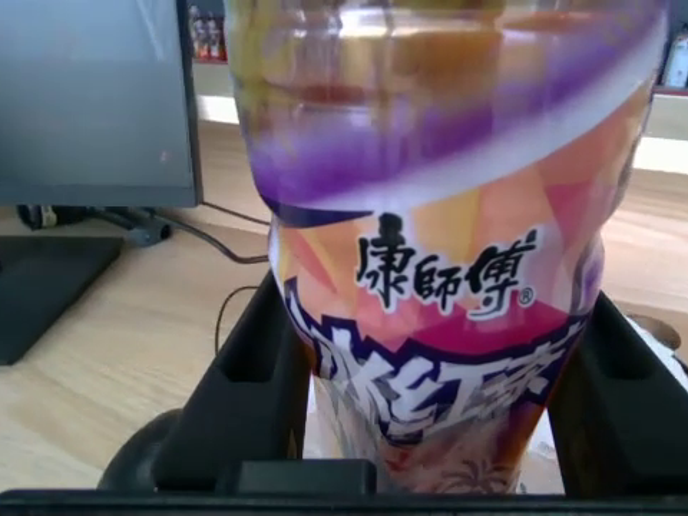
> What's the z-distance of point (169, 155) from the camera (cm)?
36.3
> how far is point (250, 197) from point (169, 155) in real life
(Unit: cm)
15.7
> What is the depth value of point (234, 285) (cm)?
46.2
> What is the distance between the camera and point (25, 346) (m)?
0.395
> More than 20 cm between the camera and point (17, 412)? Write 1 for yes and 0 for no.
1
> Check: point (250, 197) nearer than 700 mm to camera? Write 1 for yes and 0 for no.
1
